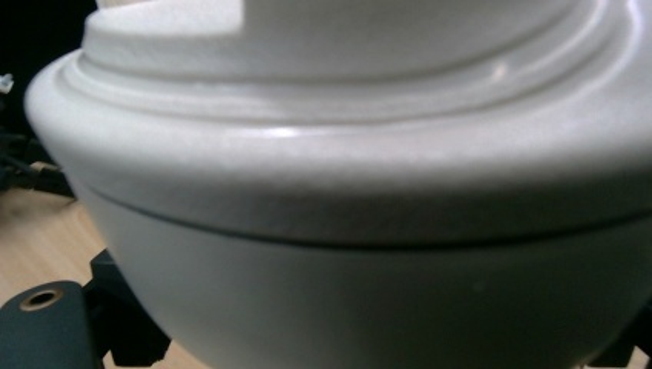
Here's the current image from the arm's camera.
> What's the depth of the surface at <37, 186> in this frame, in inches? A rough figure will do. Leave out the unit.
11
